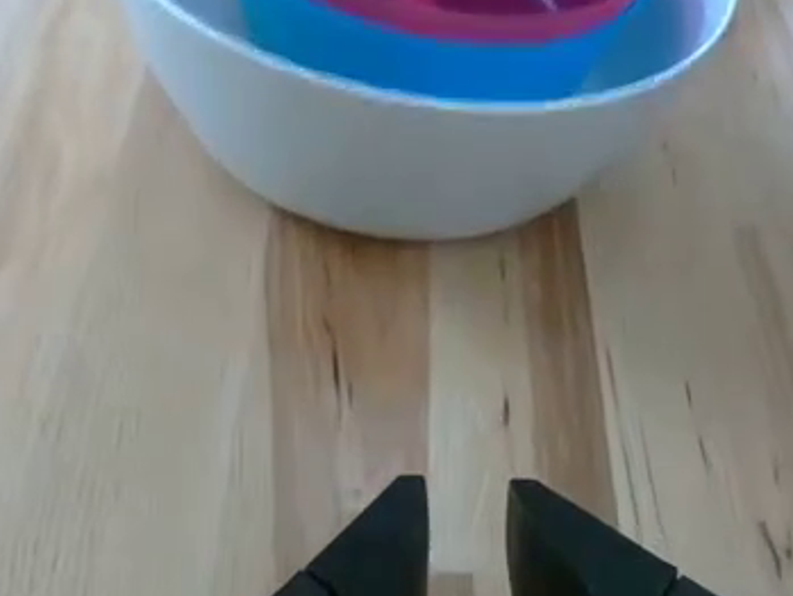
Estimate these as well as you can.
How far ahead of the fingertips is the blue bowl at x=423, y=62, measured along the gripper's pointing direction (centimeters)? Just the number.
Answer: 8.1
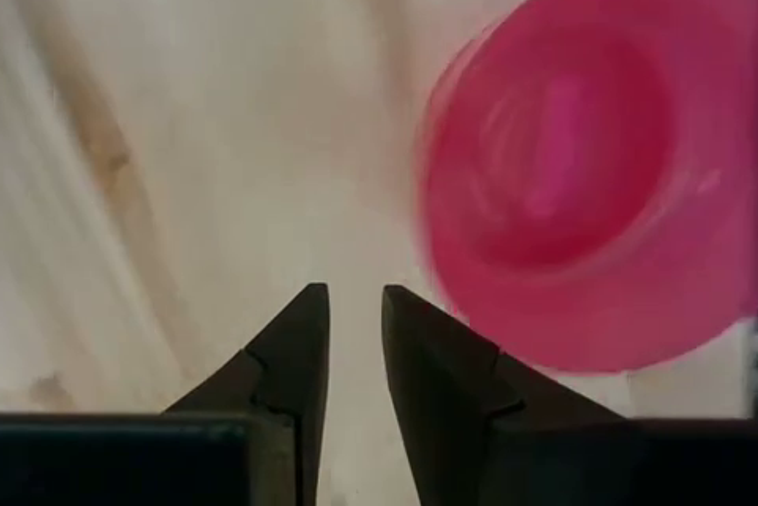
How far ahead of the fingertips is the red bowl at x=605, y=159, measured along the gripper's pointing direction (centimeters)? Just the number.
Answer: 8.3
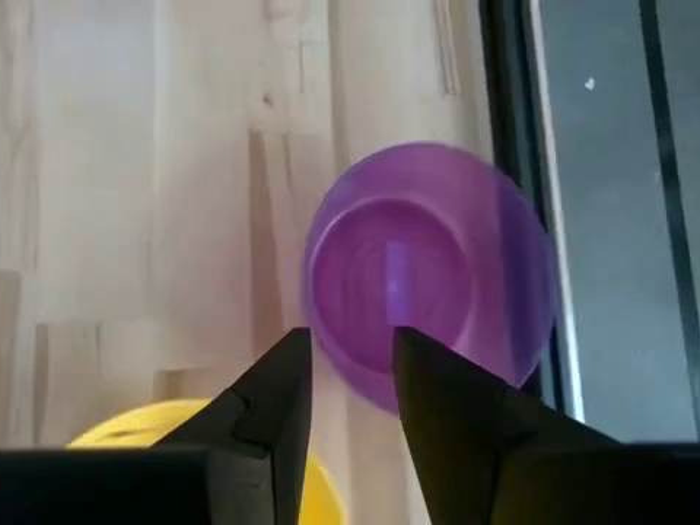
How far ahead of the fingertips is the purple bowl at x=429, y=277, measured along the gripper's pointing direction (centimeters)? Just the number.
Answer: 13.5
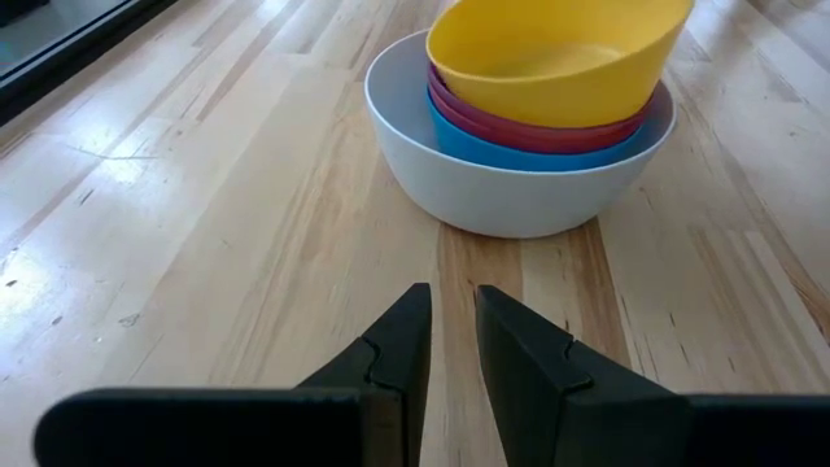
How far ahead of the fingertips is the large white plastic bowl at x=505, y=188, measured along the gripper's pointing direction (centimeters)? Just the number.
Answer: 7.9
